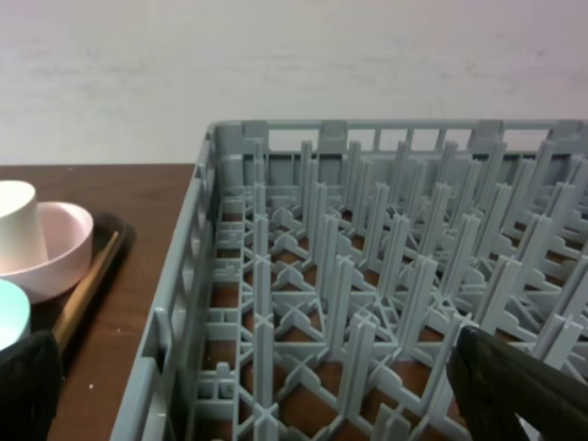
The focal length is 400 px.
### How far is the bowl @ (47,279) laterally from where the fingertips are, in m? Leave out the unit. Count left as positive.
0.168

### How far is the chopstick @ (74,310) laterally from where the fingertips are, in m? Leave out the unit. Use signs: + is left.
0.142

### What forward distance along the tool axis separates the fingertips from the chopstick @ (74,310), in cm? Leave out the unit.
18.6

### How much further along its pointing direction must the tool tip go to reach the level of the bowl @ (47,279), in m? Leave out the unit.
0.204

